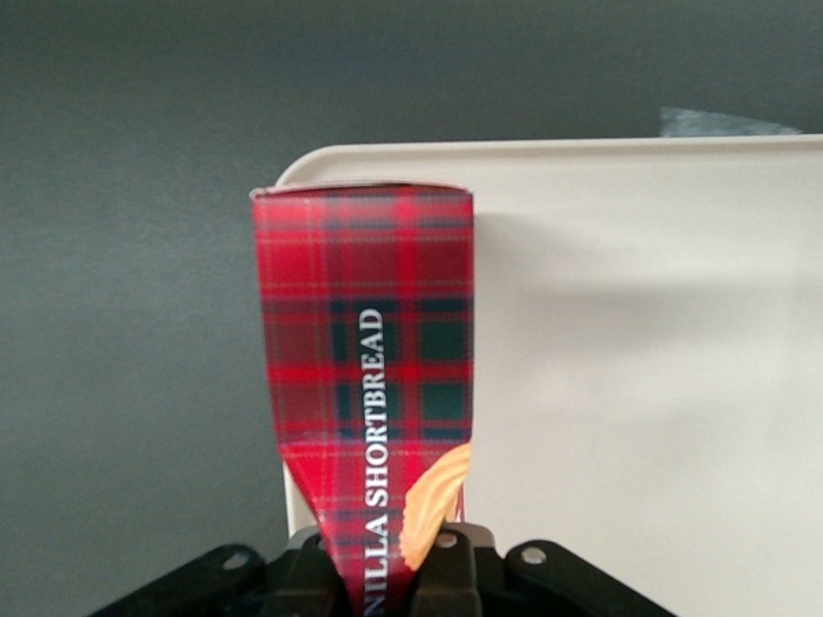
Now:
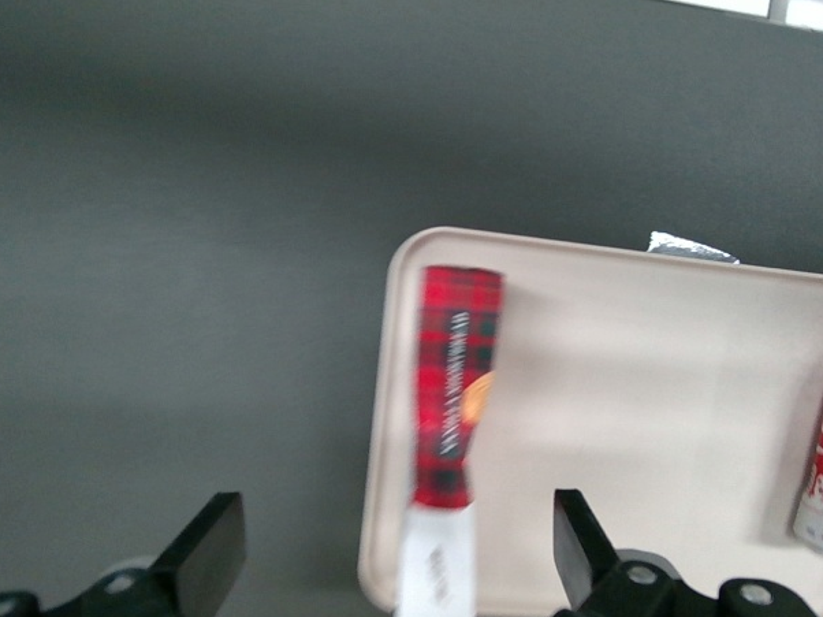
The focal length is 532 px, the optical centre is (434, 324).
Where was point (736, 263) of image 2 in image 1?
[793, 135]
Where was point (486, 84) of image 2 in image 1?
out of view
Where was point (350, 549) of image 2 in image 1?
out of view
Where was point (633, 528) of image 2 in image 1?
[686, 543]
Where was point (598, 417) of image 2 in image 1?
[614, 395]
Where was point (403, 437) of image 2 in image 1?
hidden
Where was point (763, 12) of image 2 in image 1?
out of view
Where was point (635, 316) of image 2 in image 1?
[649, 239]
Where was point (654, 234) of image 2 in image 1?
[665, 110]
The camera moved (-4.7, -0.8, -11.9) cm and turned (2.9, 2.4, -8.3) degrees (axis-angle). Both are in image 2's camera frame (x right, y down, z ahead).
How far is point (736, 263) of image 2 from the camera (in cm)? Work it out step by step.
Same point in image 1: (793, 135)
Lens distortion: small
Corrected for the turn = (793, 135) rotated by (-2.9, -2.4, 8.3) degrees = (777, 219)
Shift in y = 219 - 263 = -44 px
Pixels from centre = 219 - 324 = -105 px
Depth = (focal length * move down - pixels from centre * move ahead) / shift = (532 * (-0.8) - (-105) * (-11.9)) / (-44) = (-425.6 - 1249.5) / (-44) = -1675.1 / (-44) = 38.1 cm
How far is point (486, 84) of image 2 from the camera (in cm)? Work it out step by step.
Same point in image 1: out of view, so can't triangulate
Depth ≈ 35.4 cm
